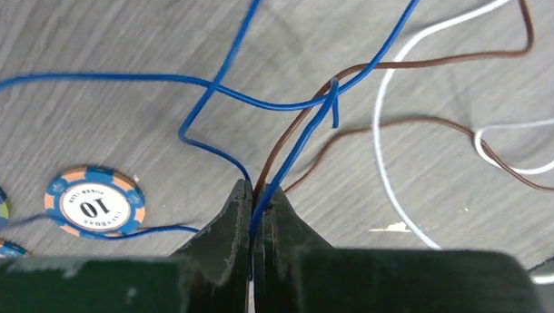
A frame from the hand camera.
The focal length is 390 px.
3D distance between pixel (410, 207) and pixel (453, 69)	7.3 cm.
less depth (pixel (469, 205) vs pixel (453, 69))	Pixel (453, 69).
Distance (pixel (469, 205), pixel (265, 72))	12.7 cm.
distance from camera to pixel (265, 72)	13.8 cm.
